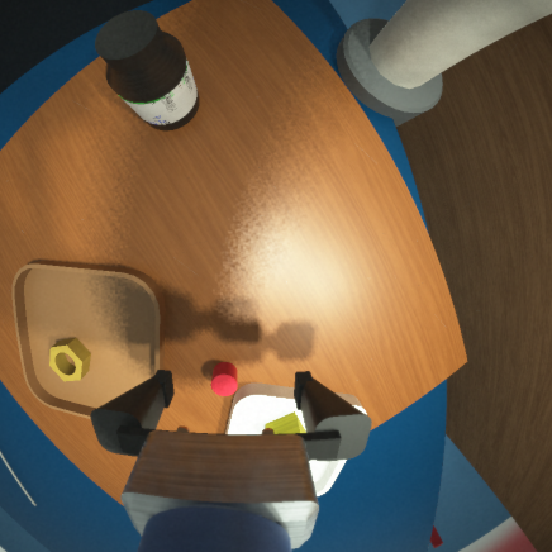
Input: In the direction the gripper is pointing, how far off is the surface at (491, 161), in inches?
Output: 6.5 in.
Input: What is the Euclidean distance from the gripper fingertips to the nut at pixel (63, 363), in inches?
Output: 6.3 in.
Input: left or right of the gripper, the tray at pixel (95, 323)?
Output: Left.
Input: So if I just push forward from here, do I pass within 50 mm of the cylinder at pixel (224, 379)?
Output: Yep.
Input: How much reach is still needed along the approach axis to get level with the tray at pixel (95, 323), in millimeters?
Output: 55 mm.
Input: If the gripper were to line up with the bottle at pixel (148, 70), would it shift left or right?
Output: Left.
